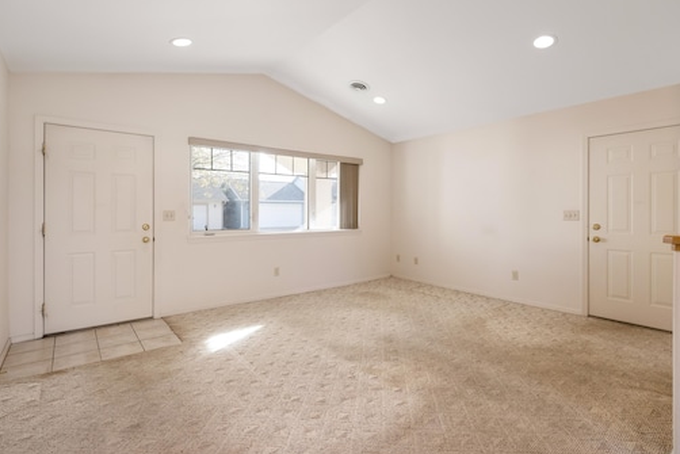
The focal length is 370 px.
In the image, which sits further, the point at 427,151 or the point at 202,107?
the point at 427,151

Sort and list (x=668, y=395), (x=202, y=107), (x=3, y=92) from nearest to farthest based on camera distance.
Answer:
(x=668, y=395) → (x=3, y=92) → (x=202, y=107)

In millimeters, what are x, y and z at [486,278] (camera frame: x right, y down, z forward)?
(1993, 690, 4939)

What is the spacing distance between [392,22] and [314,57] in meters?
1.12

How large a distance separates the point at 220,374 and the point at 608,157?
14.1 ft

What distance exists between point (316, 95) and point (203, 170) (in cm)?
182

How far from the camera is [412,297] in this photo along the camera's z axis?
193 inches

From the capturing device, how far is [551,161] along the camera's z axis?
425 centimetres

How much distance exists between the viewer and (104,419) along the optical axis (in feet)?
6.95

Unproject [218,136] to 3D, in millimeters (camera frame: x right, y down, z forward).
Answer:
(-1426, -1077, 4334)

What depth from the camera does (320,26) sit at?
315cm

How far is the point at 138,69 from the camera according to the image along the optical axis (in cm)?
365

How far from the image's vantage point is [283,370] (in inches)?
107

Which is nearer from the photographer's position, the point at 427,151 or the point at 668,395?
the point at 668,395

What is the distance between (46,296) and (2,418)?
156 cm

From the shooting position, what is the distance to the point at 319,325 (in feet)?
12.3

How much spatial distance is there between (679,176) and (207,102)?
4921mm

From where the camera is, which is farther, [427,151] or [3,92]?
[427,151]

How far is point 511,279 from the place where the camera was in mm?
4684

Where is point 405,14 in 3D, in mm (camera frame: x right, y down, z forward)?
(557, -1794, 3030)

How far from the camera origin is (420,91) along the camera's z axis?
14.3 feet

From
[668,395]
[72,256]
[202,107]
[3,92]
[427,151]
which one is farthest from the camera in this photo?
[427,151]

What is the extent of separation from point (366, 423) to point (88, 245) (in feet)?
10.4
